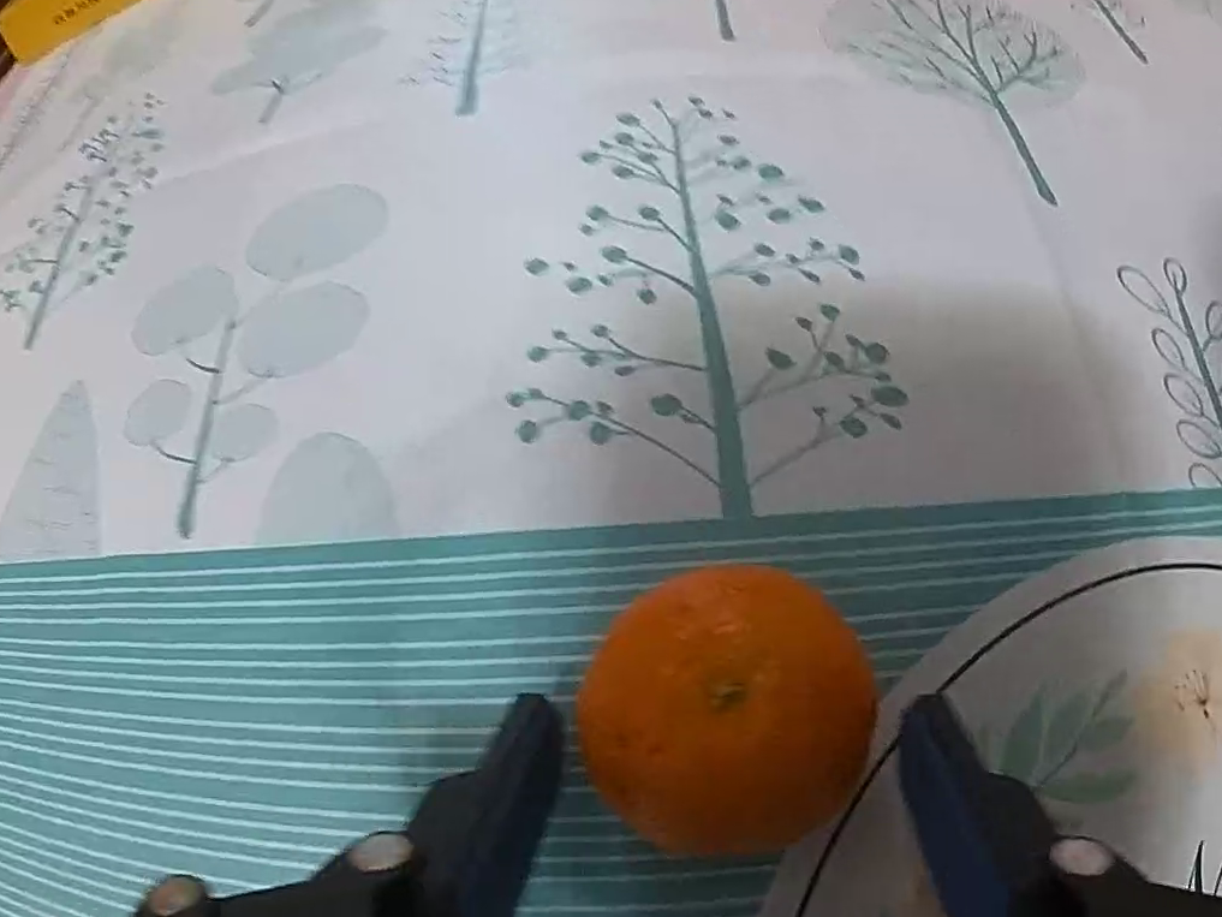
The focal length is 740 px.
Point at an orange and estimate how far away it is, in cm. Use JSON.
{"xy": [727, 700], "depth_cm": 9.8}
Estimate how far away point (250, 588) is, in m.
0.136
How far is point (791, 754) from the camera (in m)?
0.098
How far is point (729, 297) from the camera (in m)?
0.162
